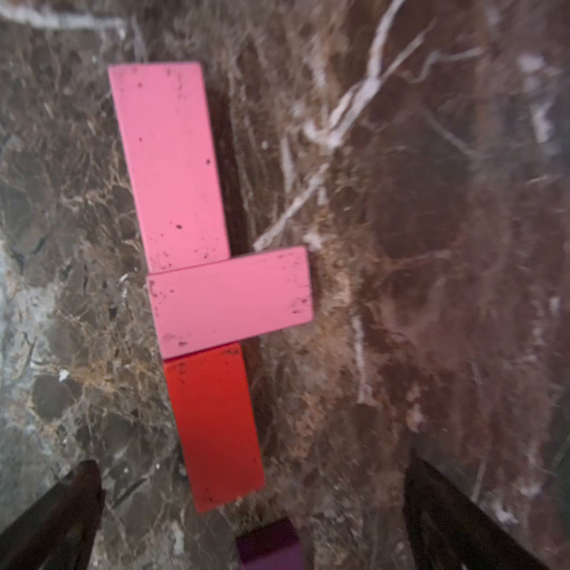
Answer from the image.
Current distance from fingertips to the dark purple block at x=270, y=548, in inches? Roughly is fine. Leave out the unit. 3
lateral/vertical alignment correction for the long pink block at x=169, y=168
Answer in inches. Roughly is fine. 1 to the left / 3 up
How deep is the long pink block at x=169, y=168 relative to the fingertips, in the gripper's pointing direction, in inches? Roughly is fine. Leave out the unit. 2
Right or left: which way to slide the gripper toward the red block at x=215, y=423? left
How far must the jaws travel forward to reach the level of the red block at x=215, y=423, in inches? Roughly is fine. Leave out the unit. 1
